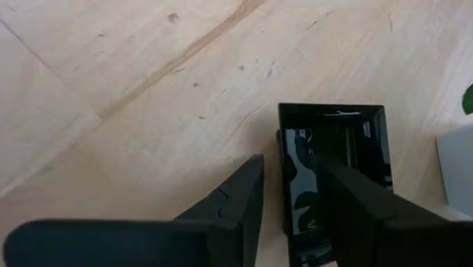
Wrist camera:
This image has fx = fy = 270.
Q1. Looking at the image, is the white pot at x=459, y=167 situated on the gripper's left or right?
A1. right

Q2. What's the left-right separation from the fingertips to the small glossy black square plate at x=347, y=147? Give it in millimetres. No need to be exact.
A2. 28 right

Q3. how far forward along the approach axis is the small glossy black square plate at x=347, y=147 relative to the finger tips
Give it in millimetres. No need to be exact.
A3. 12

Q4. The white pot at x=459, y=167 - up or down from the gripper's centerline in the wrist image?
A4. down

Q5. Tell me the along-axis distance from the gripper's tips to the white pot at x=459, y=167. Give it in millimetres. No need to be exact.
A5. 51

